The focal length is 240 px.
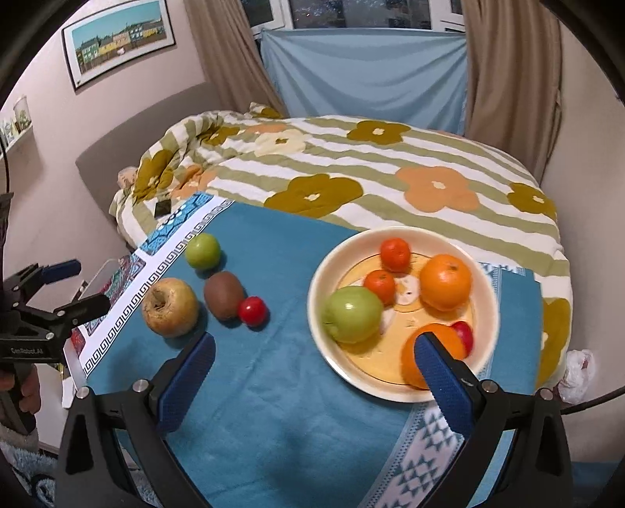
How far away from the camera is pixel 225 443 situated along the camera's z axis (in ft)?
0.583

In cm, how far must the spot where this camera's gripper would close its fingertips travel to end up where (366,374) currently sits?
10.5

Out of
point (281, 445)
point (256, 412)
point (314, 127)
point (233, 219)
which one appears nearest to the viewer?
point (281, 445)

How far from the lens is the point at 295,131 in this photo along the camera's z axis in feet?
3.405

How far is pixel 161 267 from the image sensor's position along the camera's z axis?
34.5 cm

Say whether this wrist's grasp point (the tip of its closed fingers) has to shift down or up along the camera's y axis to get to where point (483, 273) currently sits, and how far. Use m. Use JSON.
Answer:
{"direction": "up", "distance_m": 0.030}

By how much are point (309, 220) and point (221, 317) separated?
19.7cm

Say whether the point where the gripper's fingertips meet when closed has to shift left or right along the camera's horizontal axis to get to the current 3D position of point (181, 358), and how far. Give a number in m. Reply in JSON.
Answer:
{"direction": "left", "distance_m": 0.052}

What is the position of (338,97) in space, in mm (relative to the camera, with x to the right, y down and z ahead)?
(162, -1080, 1237)

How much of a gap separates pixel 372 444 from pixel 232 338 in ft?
0.608

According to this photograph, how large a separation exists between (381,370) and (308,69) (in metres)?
1.657

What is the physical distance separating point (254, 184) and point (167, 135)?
1.833 ft

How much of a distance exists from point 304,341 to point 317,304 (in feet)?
0.143

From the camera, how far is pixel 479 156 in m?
0.733

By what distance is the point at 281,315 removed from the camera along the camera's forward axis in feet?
0.865

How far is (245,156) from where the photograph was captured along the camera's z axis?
0.979 meters

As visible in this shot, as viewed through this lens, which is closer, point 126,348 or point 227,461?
point 227,461

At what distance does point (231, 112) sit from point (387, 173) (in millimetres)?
1241

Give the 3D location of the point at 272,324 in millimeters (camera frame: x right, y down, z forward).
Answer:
(-45, 63, 258)

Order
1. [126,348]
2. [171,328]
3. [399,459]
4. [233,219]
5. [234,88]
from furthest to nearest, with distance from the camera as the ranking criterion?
[234,88]
[233,219]
[126,348]
[171,328]
[399,459]

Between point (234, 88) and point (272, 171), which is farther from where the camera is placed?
point (234, 88)

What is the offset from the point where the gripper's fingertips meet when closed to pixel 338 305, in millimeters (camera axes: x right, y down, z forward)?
(21, -4, 73)

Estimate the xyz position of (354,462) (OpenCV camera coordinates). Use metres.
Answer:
(0.037, 0.172, 0.157)

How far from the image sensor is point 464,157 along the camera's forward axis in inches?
28.88

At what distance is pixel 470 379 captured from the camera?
2.58 inches

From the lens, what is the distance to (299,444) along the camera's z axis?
0.574ft

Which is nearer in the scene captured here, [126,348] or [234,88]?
[126,348]
